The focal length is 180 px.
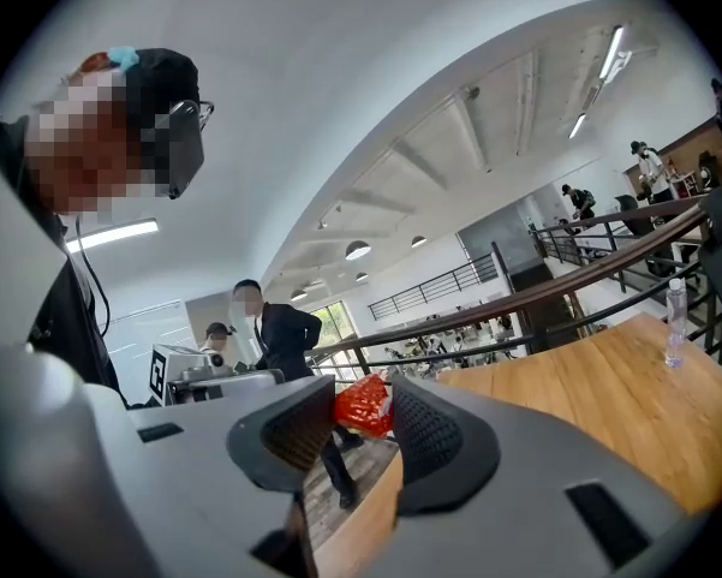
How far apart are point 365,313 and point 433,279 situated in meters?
3.03

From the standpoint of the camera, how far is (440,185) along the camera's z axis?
12.747 feet

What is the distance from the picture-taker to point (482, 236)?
413.0 cm

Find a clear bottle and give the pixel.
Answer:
(676, 325)

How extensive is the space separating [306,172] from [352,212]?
260.2 cm

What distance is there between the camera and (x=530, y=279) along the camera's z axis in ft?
11.68

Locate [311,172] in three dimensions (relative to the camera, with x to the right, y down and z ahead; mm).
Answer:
(-322, -760, 1053)

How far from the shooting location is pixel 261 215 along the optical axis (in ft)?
5.61

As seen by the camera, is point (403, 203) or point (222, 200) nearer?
point (222, 200)

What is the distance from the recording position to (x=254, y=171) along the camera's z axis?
1640 mm

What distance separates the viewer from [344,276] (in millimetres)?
5904

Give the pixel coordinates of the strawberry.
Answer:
[364, 404]

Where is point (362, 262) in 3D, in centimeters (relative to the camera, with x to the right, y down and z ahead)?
(4.0, -91.3, 621.7)

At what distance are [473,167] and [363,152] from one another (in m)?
4.21

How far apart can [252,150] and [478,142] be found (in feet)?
12.15

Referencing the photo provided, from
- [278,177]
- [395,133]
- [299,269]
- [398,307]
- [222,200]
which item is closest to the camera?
[395,133]

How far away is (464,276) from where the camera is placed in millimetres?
4611

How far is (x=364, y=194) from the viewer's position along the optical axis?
3.32 meters

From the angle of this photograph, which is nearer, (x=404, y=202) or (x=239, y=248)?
(x=239, y=248)
